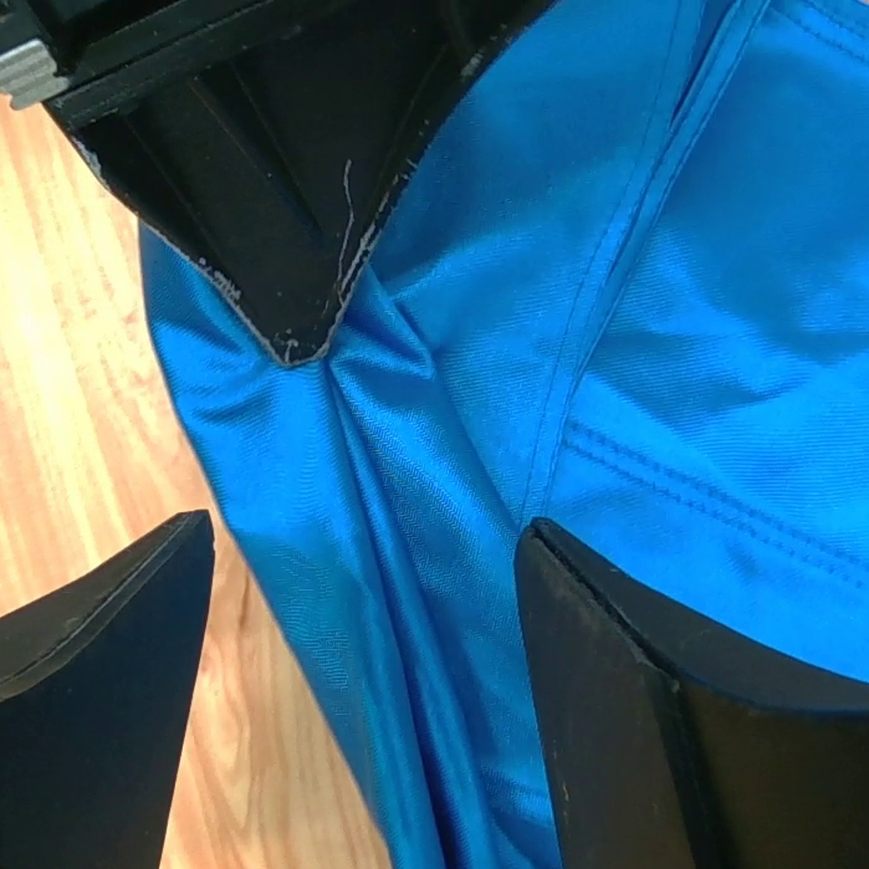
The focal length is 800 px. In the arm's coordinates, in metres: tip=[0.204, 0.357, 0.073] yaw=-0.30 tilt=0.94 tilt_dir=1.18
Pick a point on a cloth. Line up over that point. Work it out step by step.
Cloth: at (751, 333)
Where the gripper would land: (339, 525)
Offset right in the image ≈ 0.112 m
Offset up in the image ≈ 0.049 m
Image right, in the arm's axes = (cos(yaw), sin(yaw)) = (cos(-0.30), sin(-0.30)) = (0.955, -0.296)
Image up, in the arm's axes = (-sin(yaw), cos(yaw)) = (0.296, 0.955)
Move = offset right · image right + offset up · image up = 0.112 · (0.955, -0.296) + 0.049 · (0.296, 0.955) = (0.121, 0.014) m
New position = tip + move = (0.204, 0.357) + (0.121, 0.014) = (0.325, 0.371) m
Distance to move = √(0.121² + 0.014²) = 0.122 m
Lined up before moving (within 0.02 m)? 0.122 ≥ 0.02, so no
